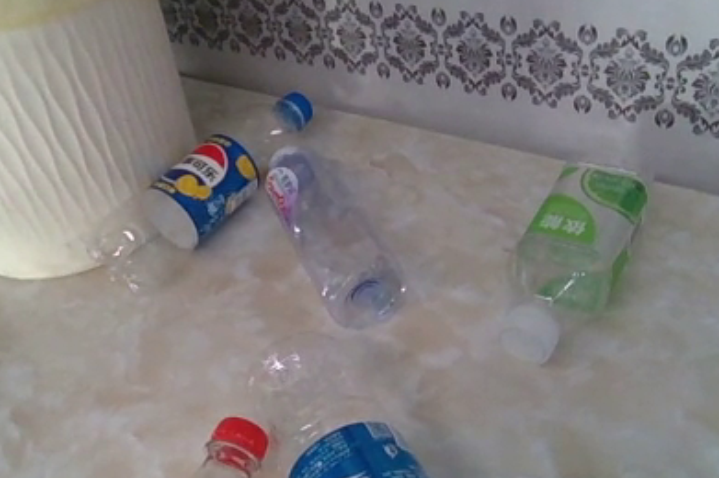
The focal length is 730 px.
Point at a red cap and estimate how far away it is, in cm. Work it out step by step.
Location: (241, 432)
Endpoints: (219, 425), (266, 446)
Size in pixels = sqrt((266 - 219)**2 + (446 - 425)**2) = 51 px
True size ~ 2.8 cm
Depth = focal length * true size / size in pixels = 730 * 2.8 / 51 = 40.1 cm
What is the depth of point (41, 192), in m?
0.520
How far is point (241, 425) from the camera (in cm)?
38.7
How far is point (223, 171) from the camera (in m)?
0.558
